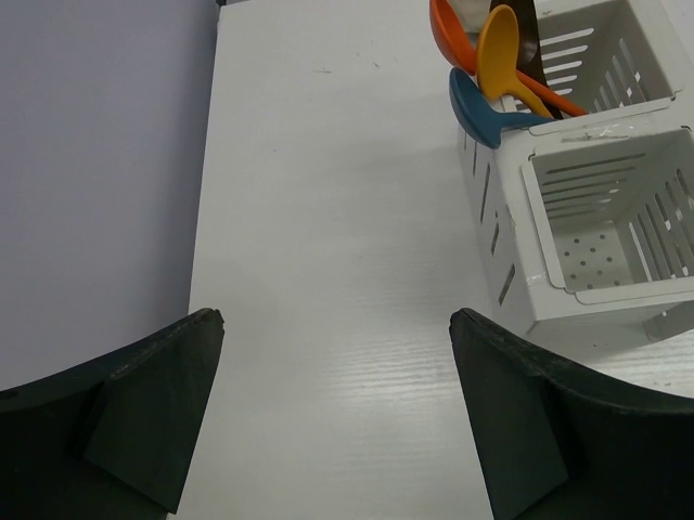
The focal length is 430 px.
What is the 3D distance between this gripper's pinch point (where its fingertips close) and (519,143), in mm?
143

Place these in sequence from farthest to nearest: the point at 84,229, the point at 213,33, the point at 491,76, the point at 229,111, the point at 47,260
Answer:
1. the point at 213,33
2. the point at 229,111
3. the point at 84,229
4. the point at 47,260
5. the point at 491,76

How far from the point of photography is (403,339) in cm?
32.8

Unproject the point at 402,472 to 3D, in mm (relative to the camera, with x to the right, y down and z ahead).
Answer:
(37, 146, 297)

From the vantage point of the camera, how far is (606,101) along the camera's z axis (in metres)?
0.277

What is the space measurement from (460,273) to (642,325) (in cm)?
13.0

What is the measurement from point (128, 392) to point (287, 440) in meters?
0.255

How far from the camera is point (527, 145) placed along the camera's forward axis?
0.718 ft

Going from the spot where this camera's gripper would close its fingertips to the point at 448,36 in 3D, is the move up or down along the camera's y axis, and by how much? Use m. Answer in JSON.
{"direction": "up", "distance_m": 0.121}

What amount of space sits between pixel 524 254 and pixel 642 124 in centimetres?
9.1

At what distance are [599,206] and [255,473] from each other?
30.8cm

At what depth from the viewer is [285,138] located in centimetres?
41.7

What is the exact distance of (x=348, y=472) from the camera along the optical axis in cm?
30.4

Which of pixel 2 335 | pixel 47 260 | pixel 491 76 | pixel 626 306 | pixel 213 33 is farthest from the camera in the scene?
pixel 213 33

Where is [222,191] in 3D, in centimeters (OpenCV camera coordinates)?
(-12.3, -7.2, 41.0)

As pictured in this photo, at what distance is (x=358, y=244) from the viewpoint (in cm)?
36.3

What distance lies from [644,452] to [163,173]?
436 millimetres

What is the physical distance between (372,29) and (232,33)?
165 millimetres

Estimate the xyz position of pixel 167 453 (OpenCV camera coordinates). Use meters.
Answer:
(-0.046, 0.048, 0.107)

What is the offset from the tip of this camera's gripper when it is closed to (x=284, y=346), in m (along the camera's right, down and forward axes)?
(-0.047, 0.049, 0.196)

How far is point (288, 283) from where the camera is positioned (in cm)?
36.4

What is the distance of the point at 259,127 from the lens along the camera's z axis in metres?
0.429

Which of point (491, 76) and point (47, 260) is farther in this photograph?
point (47, 260)

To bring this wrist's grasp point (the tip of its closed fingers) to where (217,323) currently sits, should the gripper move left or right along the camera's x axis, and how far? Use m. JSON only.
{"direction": "left", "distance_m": 0.040}

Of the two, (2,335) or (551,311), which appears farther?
(2,335)

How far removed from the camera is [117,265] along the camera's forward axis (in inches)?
13.43

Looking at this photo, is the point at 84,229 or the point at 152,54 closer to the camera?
the point at 84,229
